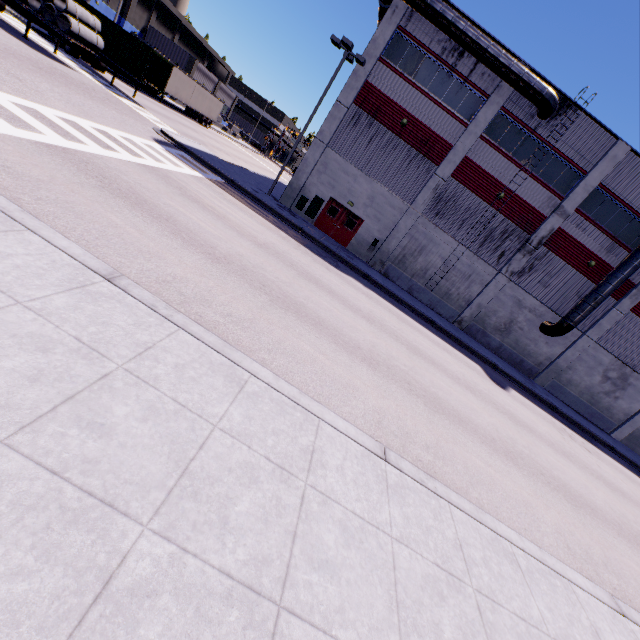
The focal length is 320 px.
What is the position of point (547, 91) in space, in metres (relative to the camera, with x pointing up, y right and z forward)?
(13.12, 13.06, 18.38)

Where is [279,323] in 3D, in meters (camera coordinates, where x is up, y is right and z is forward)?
(-0.08, -0.95, 7.50)

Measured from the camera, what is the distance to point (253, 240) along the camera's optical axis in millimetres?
11969

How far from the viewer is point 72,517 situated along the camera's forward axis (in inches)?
90.1

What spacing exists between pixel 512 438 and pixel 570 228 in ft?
59.8

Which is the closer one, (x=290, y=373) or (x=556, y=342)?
(x=290, y=373)

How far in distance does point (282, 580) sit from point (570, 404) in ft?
102

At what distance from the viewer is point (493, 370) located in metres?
19.8

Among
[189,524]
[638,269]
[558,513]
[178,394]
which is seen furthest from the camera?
[638,269]

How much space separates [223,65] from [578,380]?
79793 mm

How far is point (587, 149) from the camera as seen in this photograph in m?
20.2

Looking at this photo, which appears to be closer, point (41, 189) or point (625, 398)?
point (41, 189)

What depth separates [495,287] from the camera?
23.3 meters

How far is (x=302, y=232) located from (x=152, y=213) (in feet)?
38.7

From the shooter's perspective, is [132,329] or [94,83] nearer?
[132,329]

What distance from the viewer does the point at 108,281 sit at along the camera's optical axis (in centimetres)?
465

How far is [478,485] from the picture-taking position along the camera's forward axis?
266 inches

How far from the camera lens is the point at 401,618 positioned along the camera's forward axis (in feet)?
10.2

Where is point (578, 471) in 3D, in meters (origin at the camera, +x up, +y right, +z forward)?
(-5.83, 9.95, 12.31)

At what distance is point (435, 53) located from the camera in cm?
1961

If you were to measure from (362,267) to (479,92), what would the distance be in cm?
1294

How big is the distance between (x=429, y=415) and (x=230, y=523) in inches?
257

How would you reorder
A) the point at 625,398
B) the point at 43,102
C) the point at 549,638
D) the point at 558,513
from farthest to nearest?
the point at 625,398, the point at 43,102, the point at 558,513, the point at 549,638
